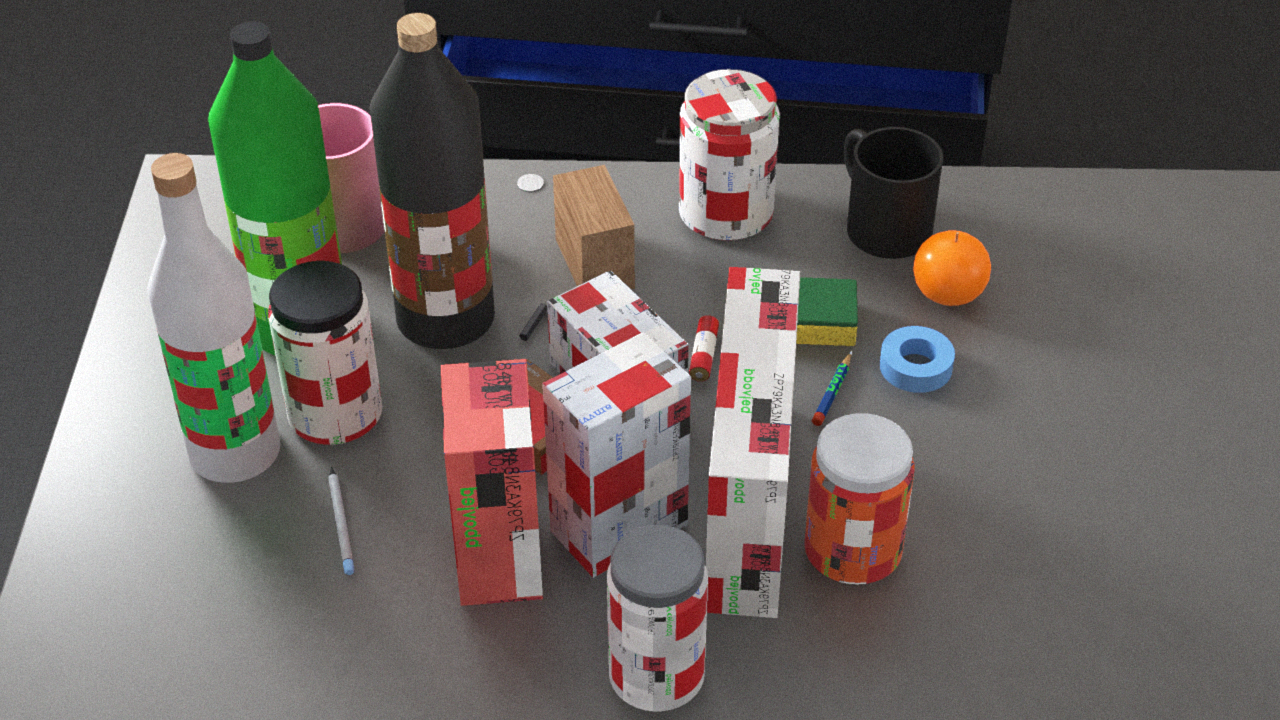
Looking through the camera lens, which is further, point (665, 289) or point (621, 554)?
point (665, 289)

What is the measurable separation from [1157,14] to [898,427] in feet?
6.287

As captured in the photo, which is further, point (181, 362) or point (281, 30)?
point (281, 30)

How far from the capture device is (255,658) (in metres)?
1.459

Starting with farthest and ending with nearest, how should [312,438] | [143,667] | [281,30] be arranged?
[281,30], [312,438], [143,667]

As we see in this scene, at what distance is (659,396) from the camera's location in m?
1.423

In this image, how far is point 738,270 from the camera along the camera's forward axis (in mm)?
1531

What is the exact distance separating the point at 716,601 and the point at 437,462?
0.276 m

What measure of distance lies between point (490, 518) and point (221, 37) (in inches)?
74.51

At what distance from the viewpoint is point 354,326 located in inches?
60.44

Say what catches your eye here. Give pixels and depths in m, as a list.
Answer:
- box (617,448): 1.429 m

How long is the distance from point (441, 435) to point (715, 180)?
0.345 meters

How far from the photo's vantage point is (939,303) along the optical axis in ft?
5.648

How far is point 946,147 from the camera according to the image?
2611 mm

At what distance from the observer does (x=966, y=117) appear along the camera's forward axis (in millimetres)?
2573

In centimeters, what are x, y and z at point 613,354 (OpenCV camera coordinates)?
(-2.0, -0.4, 144.8)

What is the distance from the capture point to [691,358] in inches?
65.79

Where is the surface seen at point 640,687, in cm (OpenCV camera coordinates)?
(0.0, 23.7, 140.0)
